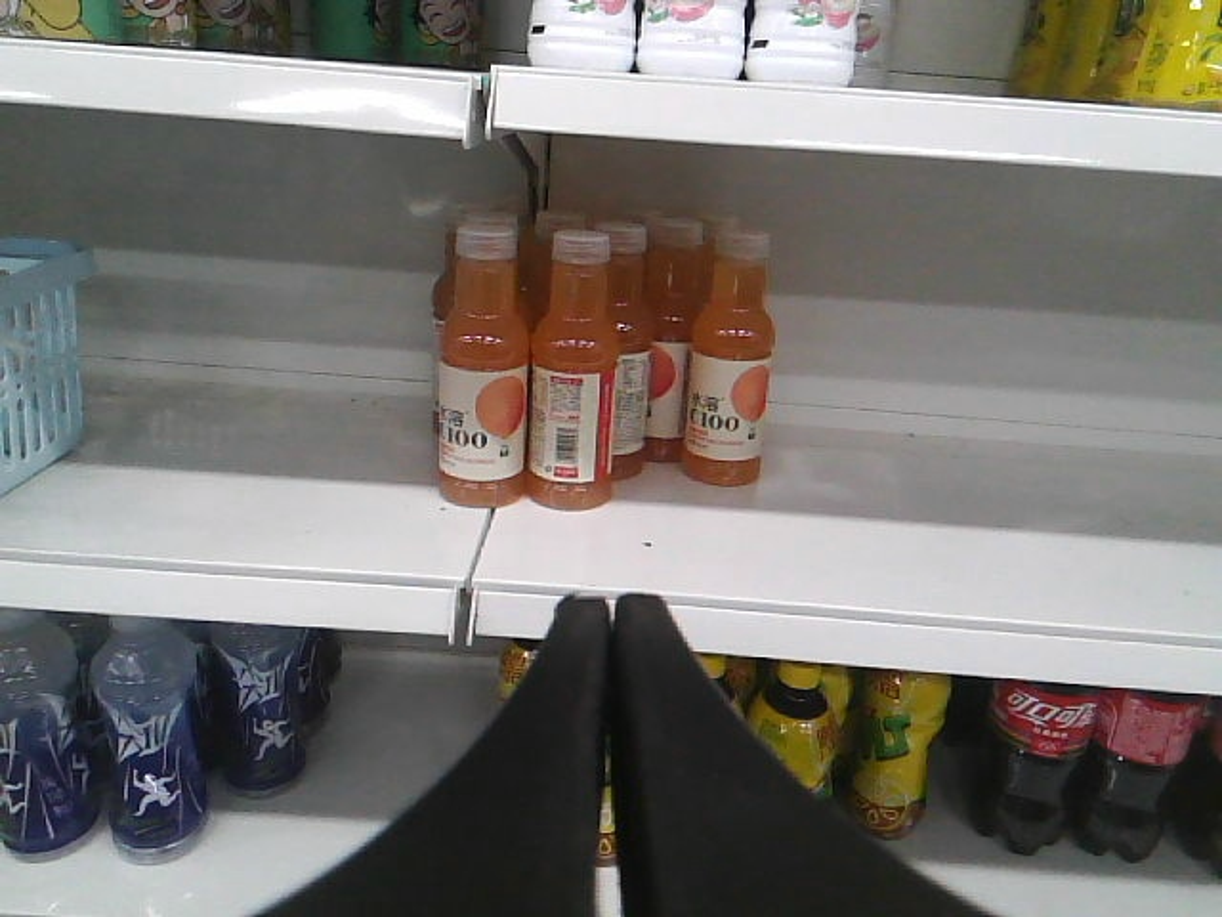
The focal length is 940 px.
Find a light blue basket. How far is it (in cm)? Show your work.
Location: (41, 371)
Edge pixels: (47, 241), (47, 465)
Apparent size = 465 - 241 = 224 px
Physical size ≈ 16.3 cm
Depth = focal length · physical size / apparent size = 940 · 16.3 / 224 = 68.4 cm
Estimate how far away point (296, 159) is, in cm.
82.8
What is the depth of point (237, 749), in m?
0.788
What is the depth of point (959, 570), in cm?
63.7
